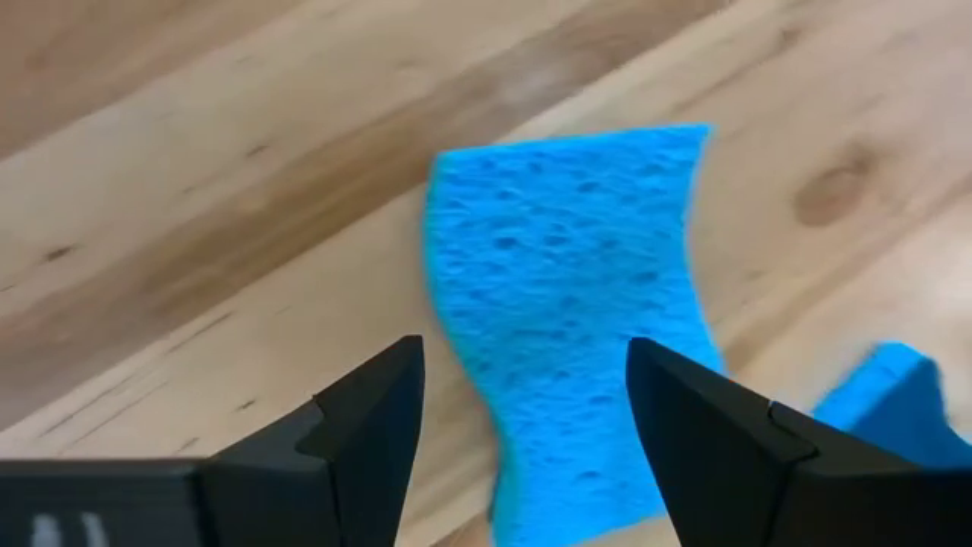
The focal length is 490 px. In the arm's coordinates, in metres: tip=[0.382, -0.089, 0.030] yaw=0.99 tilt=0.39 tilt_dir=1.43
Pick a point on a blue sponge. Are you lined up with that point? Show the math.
Blue sponge: at (558, 265)
Going straight down, the gripper lands at: (514, 347)
Error right in the picture ≈ 0.010 m
Error up in the picture ≈ 0.020 m
Picture right, in the arm's axes = (cos(yaw), sin(yaw)) = (cos(0.99), sin(0.99)) = (0.549, 0.836)
Picture up, in the arm's axes = (-sin(yaw), cos(yaw)) = (-0.836, 0.549)
Move = error right * picture right + error up * picture up = 0.010 * (0.549, 0.836) + 0.020 * (-0.836, 0.549) = (-0.011, 0.019) m
Target = tip + move = (0.382, -0.089) + (-0.011, 0.019) = (0.371, -0.070) m
Distance to move = sqrt((-0.011)^2 + 0.019^2) = 0.022 m
Lined up (within 0.02 m)? 0.022 >= 0.02, so no
